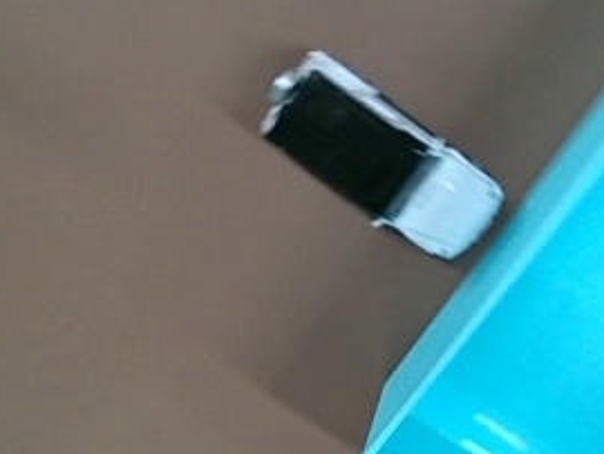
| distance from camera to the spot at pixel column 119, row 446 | 53 cm. |
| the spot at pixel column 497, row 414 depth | 49 cm. |
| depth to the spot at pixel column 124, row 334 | 51 cm. |
